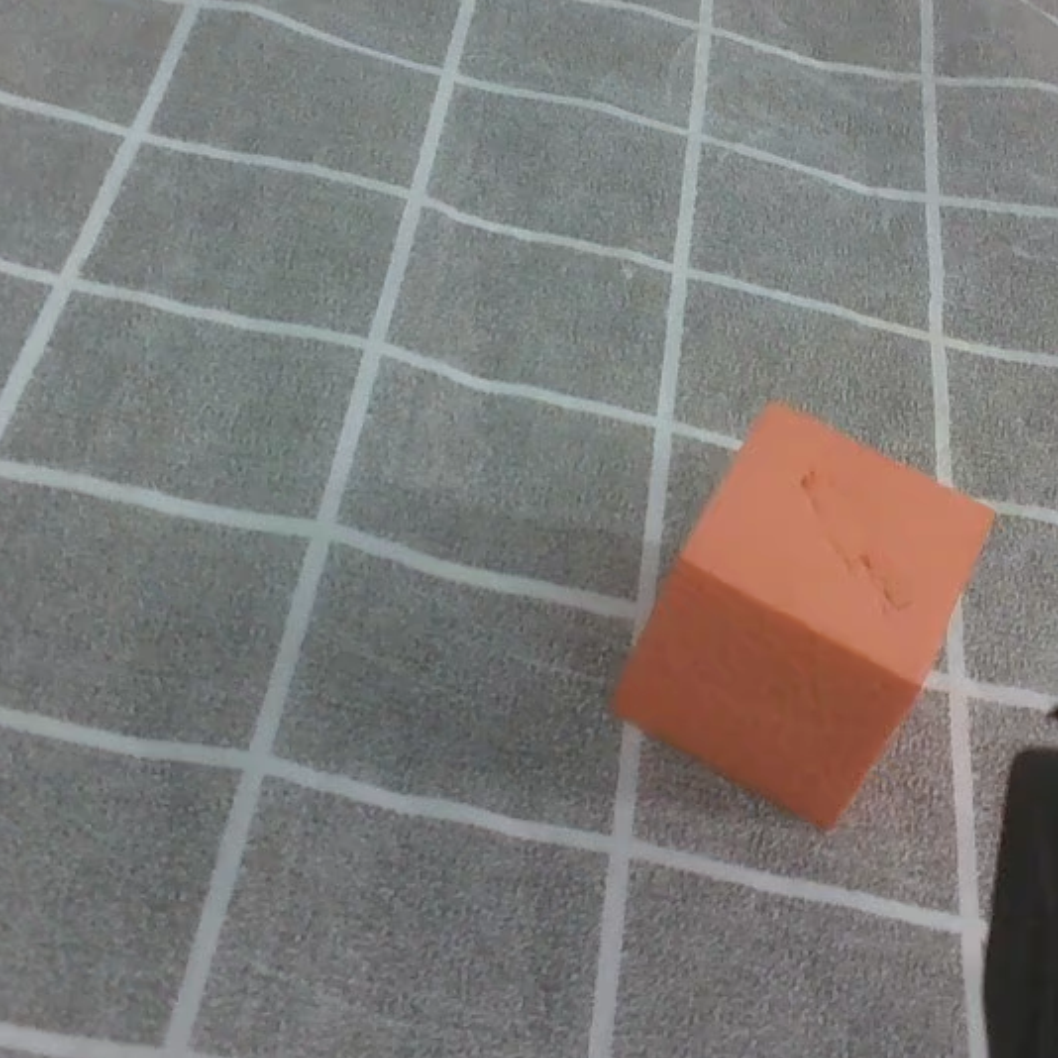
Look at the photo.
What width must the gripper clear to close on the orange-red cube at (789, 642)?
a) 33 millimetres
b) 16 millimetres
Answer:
a)
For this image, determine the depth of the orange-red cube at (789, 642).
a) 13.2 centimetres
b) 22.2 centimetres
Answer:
b)
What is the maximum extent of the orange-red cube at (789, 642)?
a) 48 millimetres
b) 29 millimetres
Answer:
a)
